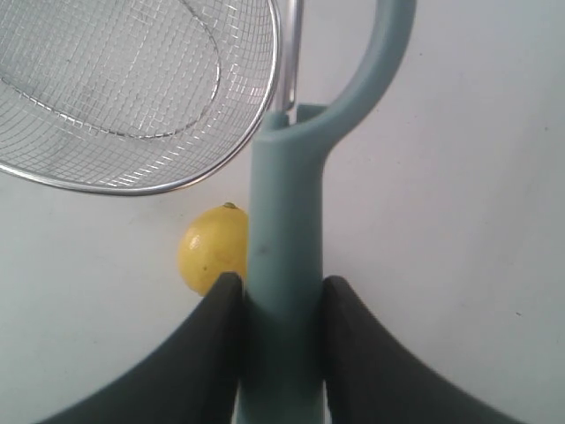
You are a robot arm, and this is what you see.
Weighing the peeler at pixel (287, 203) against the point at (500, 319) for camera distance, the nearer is the peeler at pixel (287, 203).
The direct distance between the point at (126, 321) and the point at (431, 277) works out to 24.1 cm.
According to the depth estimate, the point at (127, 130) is 33.9 cm from the camera.
